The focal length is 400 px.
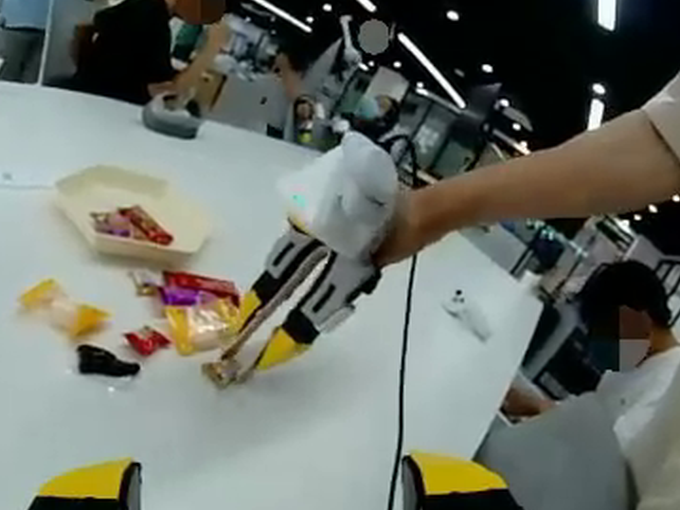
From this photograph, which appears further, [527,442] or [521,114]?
[521,114]

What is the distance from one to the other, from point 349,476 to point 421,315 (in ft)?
1.448

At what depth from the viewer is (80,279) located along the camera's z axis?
32.5 centimetres

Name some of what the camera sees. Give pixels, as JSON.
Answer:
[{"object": "cable", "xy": [404, 378]}]

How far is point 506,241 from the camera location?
459.8 cm

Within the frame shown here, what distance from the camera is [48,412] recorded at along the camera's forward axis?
20.1cm

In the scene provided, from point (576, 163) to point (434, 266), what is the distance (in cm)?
82.2

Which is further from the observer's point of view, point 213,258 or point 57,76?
point 57,76

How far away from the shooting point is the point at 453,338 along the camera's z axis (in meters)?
0.720

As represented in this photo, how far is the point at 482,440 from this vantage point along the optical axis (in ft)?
1.556

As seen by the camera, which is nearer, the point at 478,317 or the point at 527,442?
the point at 527,442

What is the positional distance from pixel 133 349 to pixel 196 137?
2.692 ft

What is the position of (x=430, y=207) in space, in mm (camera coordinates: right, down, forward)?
(75, -38, 321)

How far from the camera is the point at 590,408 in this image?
1.319 feet

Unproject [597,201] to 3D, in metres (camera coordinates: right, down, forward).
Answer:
(0.221, -0.046, 0.288)

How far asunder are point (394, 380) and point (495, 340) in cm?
46.5

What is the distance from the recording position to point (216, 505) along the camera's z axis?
0.223 meters

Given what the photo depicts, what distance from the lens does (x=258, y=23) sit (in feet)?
16.115
